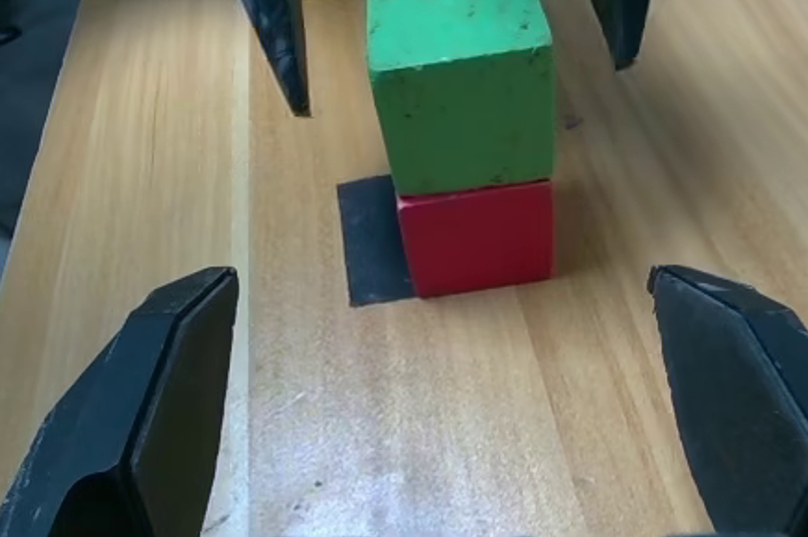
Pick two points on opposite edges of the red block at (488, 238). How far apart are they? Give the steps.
Physical size ≈ 3.7 cm
Endpoints: (404, 248), (553, 231)
Size in pixels = sqrt((553 - 404)^2 + (248 - 231)^2) = 150 px
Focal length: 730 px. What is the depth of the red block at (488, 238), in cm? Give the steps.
Distance from the camera = focal length * physical size / size in pixels = 730 * 3.7 / 150 = 18.0 cm
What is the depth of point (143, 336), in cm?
9.4
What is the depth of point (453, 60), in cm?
14.4
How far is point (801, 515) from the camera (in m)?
0.079
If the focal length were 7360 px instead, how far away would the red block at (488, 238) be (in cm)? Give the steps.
Distance from the camera = focal length * physical size / size in pixels = 7360 * 3.7 / 150 = 181.5 cm
